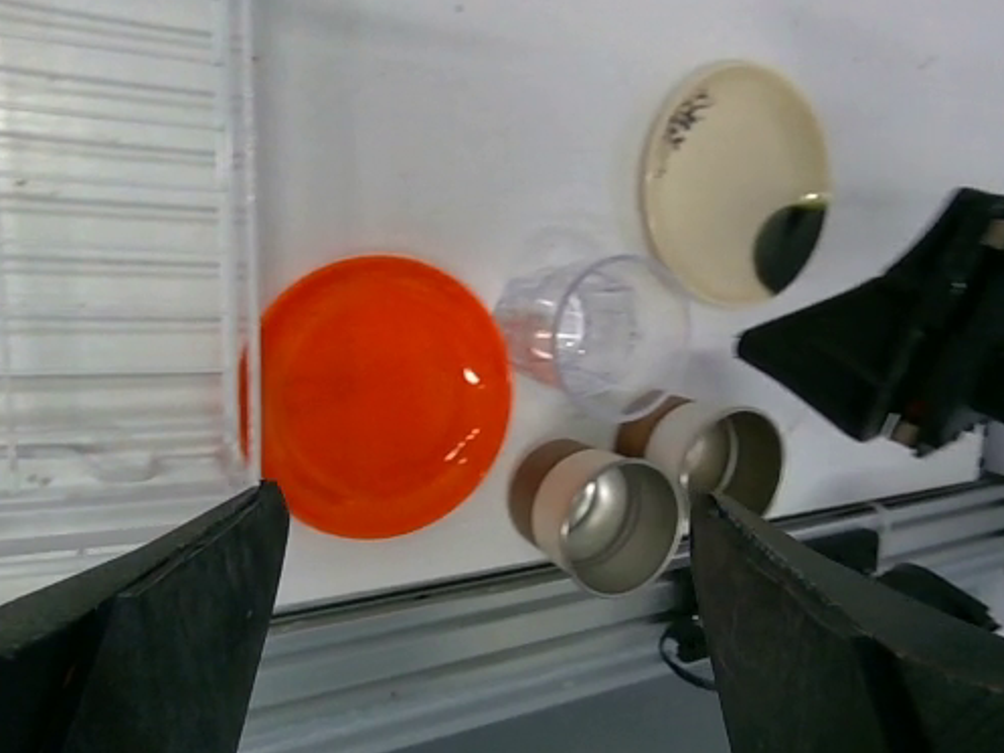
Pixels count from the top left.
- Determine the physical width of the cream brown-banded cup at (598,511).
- roughly 10.0 cm
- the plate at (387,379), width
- roughly 13.6 cm
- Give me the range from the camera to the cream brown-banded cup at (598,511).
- roughly 48.6 cm
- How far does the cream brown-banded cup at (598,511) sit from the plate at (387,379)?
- roughly 15.4 cm
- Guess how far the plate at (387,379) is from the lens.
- roughly 43.1 cm
